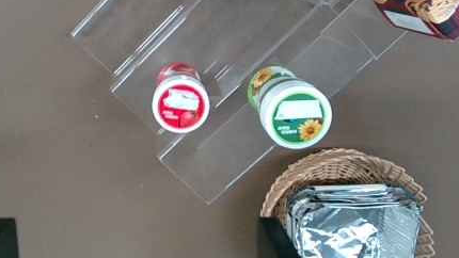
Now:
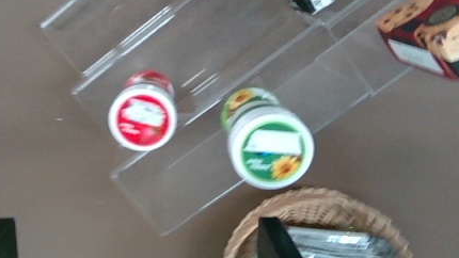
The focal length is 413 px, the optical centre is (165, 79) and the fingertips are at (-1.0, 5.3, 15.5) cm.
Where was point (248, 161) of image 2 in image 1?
[278, 128]
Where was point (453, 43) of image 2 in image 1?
[438, 8]
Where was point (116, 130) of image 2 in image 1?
[160, 118]
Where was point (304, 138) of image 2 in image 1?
[323, 103]
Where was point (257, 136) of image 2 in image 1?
[284, 106]
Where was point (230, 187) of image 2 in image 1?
[262, 153]
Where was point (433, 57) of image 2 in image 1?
[423, 21]
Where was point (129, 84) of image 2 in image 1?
[163, 77]
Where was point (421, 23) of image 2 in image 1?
out of view
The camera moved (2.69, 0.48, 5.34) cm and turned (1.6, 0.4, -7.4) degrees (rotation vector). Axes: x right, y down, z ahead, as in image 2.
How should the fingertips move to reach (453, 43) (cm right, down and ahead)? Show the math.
Same point in image 1: (438, 8)
Lens distortion: small
Without the rotation = (438, 8) rotated by (-1.6, -0.4, 7.4) degrees = (439, 55)
Parallax in x = 439 - 453 = -14 px
Pixels from centre = 439 - 165 = 274 px
Depth = (focal length * move right - pixels from centre * move ahead) / parallax = (413 * 2.69 - 274 * 5.34) / (-14) = (1110.97 - 1463.16) / (-14) = -352.19 / (-14) = 25.2 cm
Right of the camera ≈ 17.8 cm
Down from the camera ≈ -2.2 cm
Offset = (right, down, depth) - fingertips = (17.8, -2.2, 25.2) - (-1.0, 5.3, 15.5) = (18.8, -7.5, 9.7) cm
Between the fingers? no
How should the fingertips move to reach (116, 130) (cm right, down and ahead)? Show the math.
Same point in image 1: (160, 118)
Lens distortion: small
Without the rotation = (160, 118) rotated by (-1.6, -0.4, 7.4) degrees = (151, 128)
Parallax in x = 151 - 116 = 35 px
Pixels from centre = 151 - 165 = -14 px
Depth = (focal length * move right - pixels from centre * move ahead) / parallax = (413 * 2.69 - (-14) * 5.34) / 35 = (1110.97 - (-74.76)) / 35 = 1185.73 / 35 = 33.9 cm
Right of the camera = (x - centre x) * depth / focal length = (116 - 165) * 33.9 / 413 = -4.0 cm
Down from the camera = (y - centre y) * depth / focal length = (130 - 79) * 33.9 / 413 = 4.2 cm
Offset = (right, down, depth) - fingertips = (-4.0, 4.2, 33.9) - (-1.0, 5.3, 15.5) = (-3.0, -1.1, 18.4) cm
Between the fingers? no
